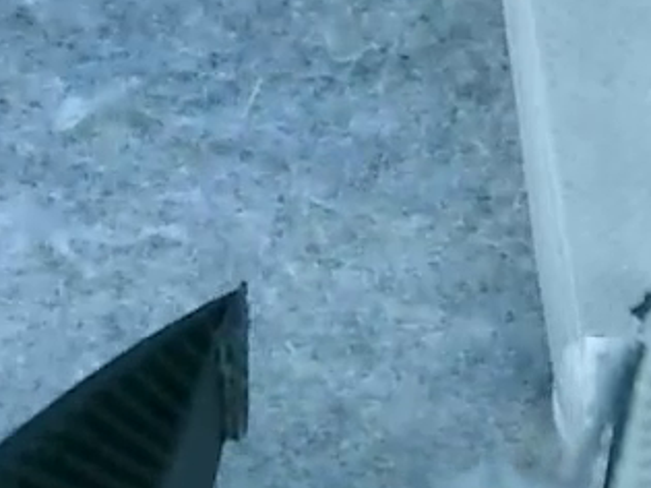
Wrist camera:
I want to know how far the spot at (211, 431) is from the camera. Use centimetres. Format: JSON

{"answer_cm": 12.0}

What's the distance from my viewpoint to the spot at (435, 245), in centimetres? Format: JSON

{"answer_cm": 14.9}

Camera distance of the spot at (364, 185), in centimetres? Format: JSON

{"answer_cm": 14.2}

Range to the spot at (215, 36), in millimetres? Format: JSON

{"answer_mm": 128}

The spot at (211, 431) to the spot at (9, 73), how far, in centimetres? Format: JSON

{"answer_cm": 5.8}

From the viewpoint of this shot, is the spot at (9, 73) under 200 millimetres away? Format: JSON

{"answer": true}

